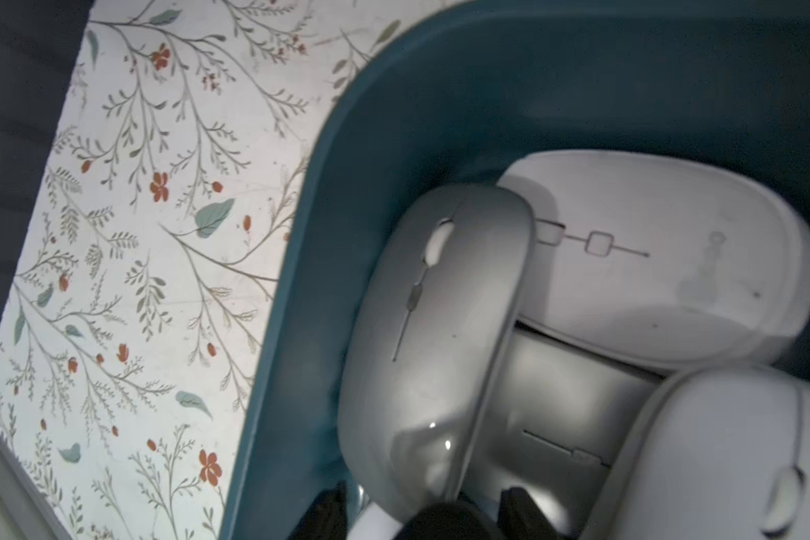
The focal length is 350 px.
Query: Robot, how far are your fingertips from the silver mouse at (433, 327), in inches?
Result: Around 1.8 inches to the silver mouse at (433, 327).
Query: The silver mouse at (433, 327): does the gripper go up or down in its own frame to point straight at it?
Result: Move the gripper up.
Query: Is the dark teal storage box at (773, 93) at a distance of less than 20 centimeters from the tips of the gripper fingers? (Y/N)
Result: Y
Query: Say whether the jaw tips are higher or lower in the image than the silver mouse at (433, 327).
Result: The jaw tips are lower in the image.
